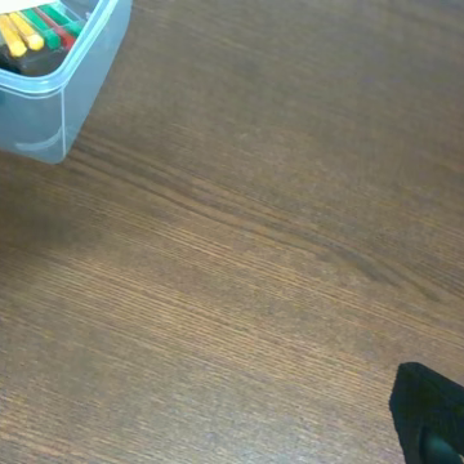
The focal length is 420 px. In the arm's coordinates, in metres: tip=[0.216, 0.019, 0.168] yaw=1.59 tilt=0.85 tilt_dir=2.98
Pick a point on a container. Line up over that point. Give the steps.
Container: pixel (21, 114)
Where the gripper would land: (130, 400)
Offset right in the picture: about -0.078 m
Offset up in the picture: about 0.153 m
Picture right, in the arm's axes = (cos(yaw), sin(yaw)) = (cos(1.59), sin(1.59)) = (-0.019, 1.000)
Picture up, in the arm's axes = (-sin(yaw), cos(yaw)) = (-1.000, -0.019)
Move = offset right * picture right + offset up * picture up = -0.078 * (-0.019, 1.000) + 0.153 * (-1.000, -0.019) = (-0.152, -0.081) m
New position = tip + move = (0.216, 0.019) + (-0.152, -0.081) = (0.064, -0.062) m
Distance to move = sqrt((-0.152)^2 + (-0.081)^2) = 0.172 m
Lined up before moving (within 0.02 m)? 0.172 >= 0.02, so no
